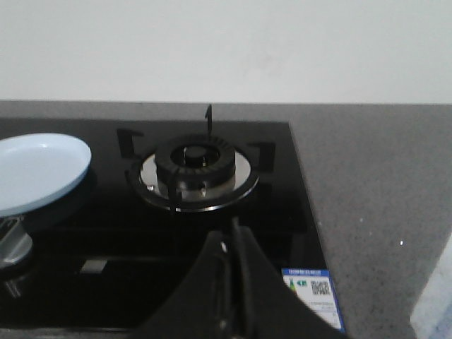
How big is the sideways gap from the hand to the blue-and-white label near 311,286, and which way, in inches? Right by 3.1 inches
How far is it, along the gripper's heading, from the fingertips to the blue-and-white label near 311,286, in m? 0.169 meters
